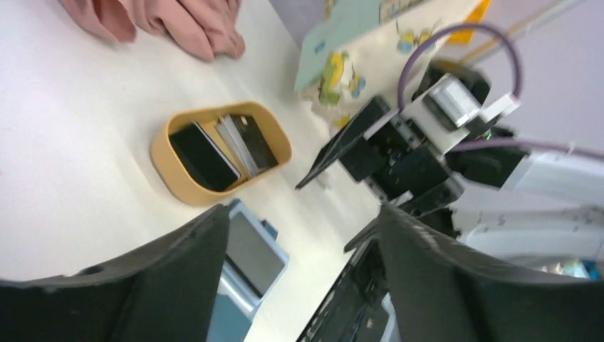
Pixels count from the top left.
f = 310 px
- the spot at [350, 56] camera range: 39.9 cm
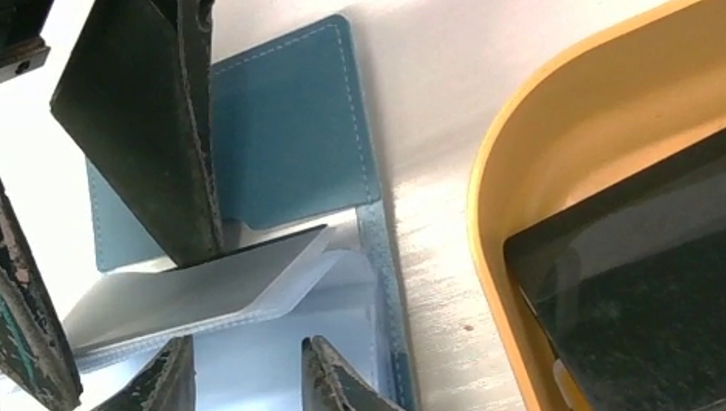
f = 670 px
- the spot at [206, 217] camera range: 18.8 cm
